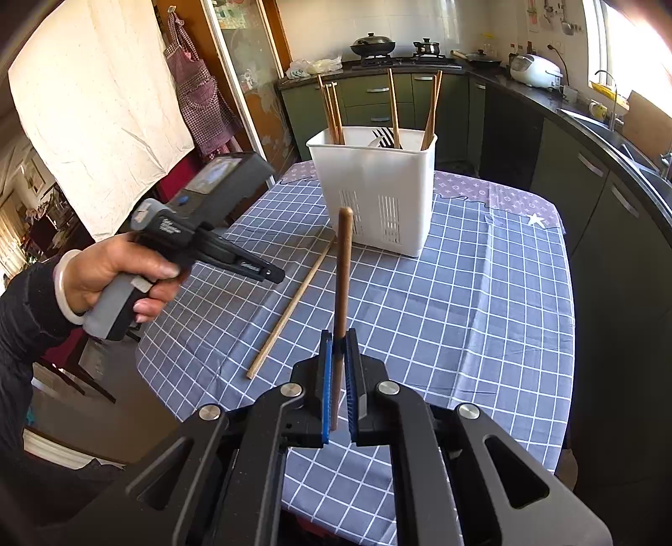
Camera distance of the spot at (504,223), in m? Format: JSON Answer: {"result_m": 0.347}
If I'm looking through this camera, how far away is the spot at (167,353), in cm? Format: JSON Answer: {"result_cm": 31.8}
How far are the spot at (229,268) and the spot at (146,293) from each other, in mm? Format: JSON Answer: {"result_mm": 84}
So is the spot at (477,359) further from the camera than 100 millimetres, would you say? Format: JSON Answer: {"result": true}
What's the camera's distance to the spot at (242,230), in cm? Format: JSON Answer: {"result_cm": 46.2}
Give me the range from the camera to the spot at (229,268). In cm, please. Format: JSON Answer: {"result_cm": 19.7}
